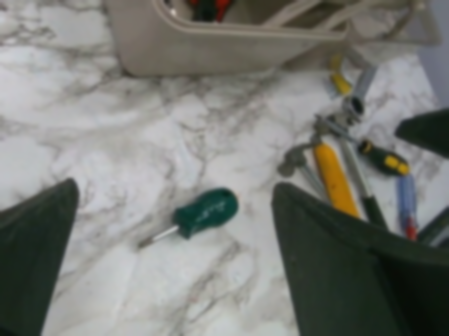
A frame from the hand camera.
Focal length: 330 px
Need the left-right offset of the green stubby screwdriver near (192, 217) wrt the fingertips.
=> right: 0.3 inches
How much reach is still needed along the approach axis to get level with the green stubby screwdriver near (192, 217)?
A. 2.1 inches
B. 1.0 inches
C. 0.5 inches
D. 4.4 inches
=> A
